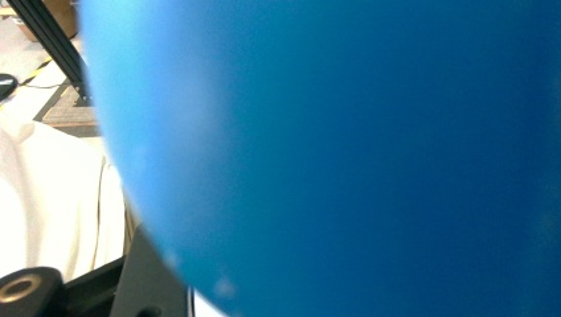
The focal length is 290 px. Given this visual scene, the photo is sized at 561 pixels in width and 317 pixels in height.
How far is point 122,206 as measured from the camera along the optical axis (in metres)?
0.339

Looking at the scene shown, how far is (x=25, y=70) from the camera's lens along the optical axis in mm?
1499

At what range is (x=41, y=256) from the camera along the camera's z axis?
0.827 ft

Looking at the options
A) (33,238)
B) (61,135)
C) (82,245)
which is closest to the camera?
(33,238)

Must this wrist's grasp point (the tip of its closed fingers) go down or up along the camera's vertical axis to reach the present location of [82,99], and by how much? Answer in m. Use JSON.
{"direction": "up", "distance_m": 0.282}

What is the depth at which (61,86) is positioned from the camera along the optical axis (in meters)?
1.416

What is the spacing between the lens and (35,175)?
0.297 m

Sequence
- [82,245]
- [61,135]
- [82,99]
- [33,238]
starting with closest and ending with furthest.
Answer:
[33,238] → [82,245] → [61,135] → [82,99]

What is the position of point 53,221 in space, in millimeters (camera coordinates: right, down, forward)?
(-222, 62, 279)

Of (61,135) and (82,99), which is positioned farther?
(82,99)

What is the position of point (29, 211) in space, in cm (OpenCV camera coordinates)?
(-23.3, 5.0, 26.6)

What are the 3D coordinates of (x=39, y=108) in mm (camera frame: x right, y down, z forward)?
(-1099, -225, 1300)

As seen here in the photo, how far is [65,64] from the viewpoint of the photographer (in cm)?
133.8

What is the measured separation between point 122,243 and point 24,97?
1.532 meters

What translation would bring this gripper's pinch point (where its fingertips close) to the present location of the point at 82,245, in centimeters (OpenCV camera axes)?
(-21.0, 8.2, 17.8)

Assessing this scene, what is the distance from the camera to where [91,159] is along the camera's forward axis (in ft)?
1.182

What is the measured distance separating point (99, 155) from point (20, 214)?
134 millimetres

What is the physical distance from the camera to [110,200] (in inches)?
13.26

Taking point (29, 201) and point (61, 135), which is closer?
point (29, 201)

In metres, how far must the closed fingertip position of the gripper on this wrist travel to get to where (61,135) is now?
0.368

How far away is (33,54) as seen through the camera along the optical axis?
160.4cm

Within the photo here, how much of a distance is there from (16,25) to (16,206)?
2.310m

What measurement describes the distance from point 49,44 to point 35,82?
306mm

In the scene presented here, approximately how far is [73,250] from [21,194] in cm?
7.0

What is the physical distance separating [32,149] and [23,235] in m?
0.112
